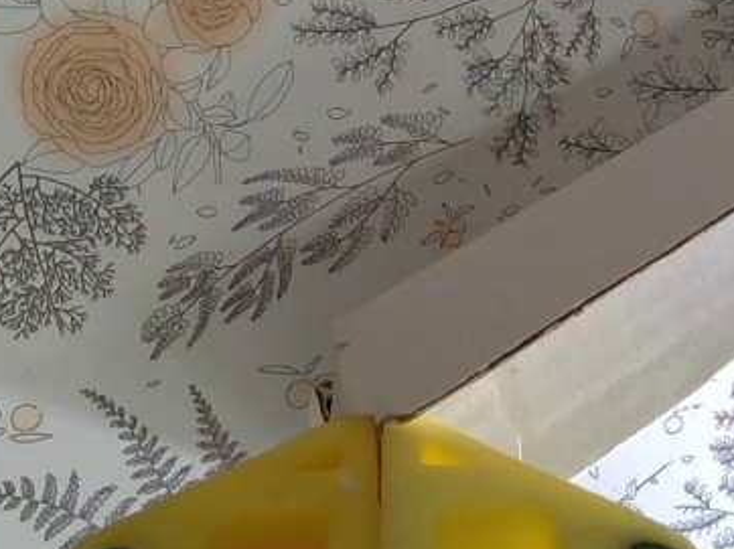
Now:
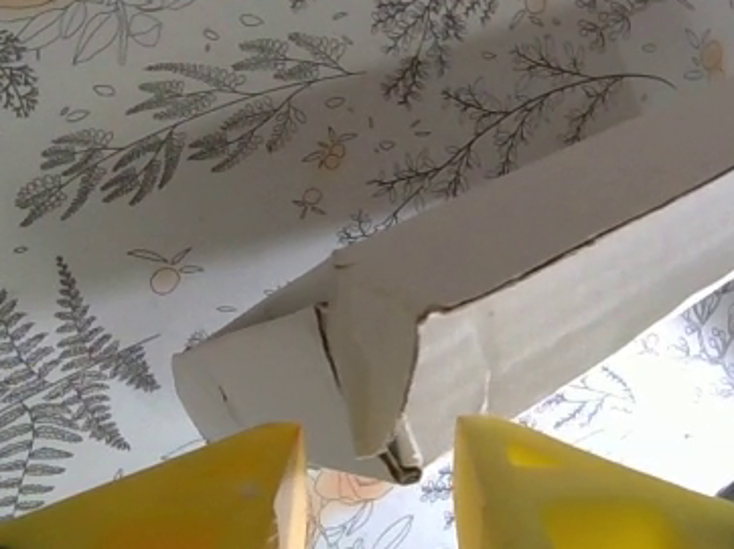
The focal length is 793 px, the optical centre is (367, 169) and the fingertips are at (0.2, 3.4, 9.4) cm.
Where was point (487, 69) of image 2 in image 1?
[606, 107]
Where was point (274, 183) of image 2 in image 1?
[395, 272]
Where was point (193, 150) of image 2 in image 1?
[305, 255]
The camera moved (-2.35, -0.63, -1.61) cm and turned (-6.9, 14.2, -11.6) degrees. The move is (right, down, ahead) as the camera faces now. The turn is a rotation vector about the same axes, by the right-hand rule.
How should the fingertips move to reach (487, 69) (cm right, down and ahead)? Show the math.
In image 1: (606, 107)
Lens distortion: small
Without the rotation = (606, 107) rotated by (6.9, -14.2, 11.6) degrees = (422, 43)
Disparity in x = 422 - 487 = -65 px
Pixels from centre = 422 - 367 = 55 px
Depth = (focal length * move right - pixels from centre * move ahead) / disparity = (793 * (-2.35) - 55 * (-1.61)) / (-65) = (-1863.55 - (-88.55)) / (-65) = -1775 / (-65) = 27.3 cm
Right of the camera = (x - centre x) * depth / focal length = (487 - 367) * 27.3 / 793 = 4.1 cm
Down from the camera = (y - centre y) * depth / focal length = (69 - 169) * 27.3 / 793 = -3.4 cm
From the fingertips = (right, down, depth) - fingertips = (4.1, -3.4, 27.3) - (0.2, 3.4, 9.4) = (3.9, -6.8, 17.9) cm
Between the fingers? no
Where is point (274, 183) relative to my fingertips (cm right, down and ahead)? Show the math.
In image 1: (395, 272)
Lens distortion: small
Without the rotation = (395, 272) rotated by (6.9, -14.2, 11.6) degrees = (185, 161)
Disparity in x = 185 - 274 = -89 px
Pixels from centre = 185 - 367 = -182 px
Depth = (focal length * move right - pixels from centre * move ahead) / disparity = (793 * (-2.35) - (-182) * (-1.61)) / (-89) = (-1863.55 - 293.02) / (-89) = -2156.57 / (-89) = 24.2 cm
Right of the camera = (x - centre x) * depth / focal length = (274 - 367) * 24.2 / 793 = -2.8 cm
Down from the camera = (y - centre y) * depth / focal length = (183 - 169) * 24.2 / 793 = 0.4 cm
From the fingertips = (right, down, depth) - fingertips = (-2.8, 0.4, 24.2) - (0.2, 3.4, 9.4) = (-3.0, -3.0, 14.8) cm
Between the fingers? no
